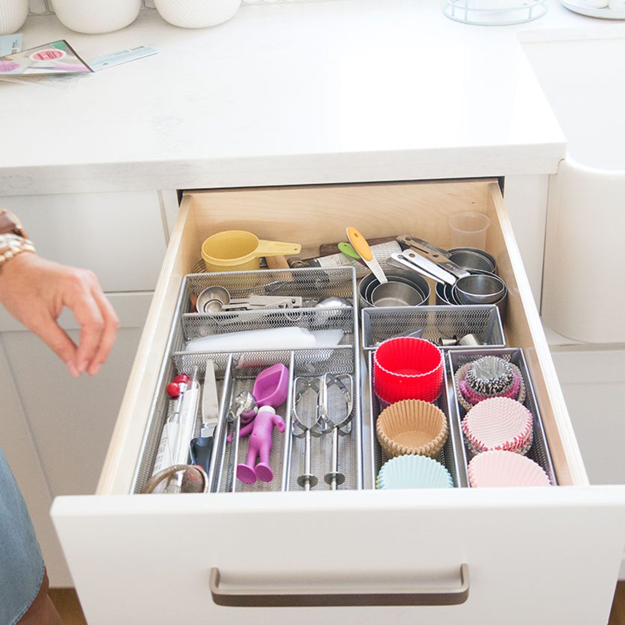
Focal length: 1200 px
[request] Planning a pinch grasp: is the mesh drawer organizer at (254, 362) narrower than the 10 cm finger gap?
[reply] no
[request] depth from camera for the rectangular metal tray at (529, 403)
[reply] 133 cm
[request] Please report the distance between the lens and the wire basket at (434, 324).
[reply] 147 cm
